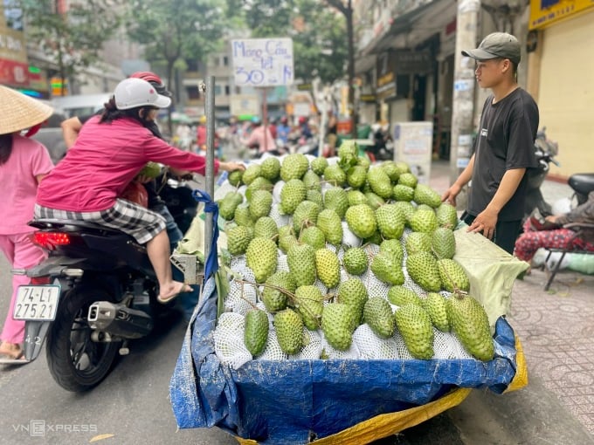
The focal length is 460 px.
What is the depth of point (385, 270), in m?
2.471
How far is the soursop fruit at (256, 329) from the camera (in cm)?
207.4
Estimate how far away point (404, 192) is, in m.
3.221
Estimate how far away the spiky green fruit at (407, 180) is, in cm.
335.0
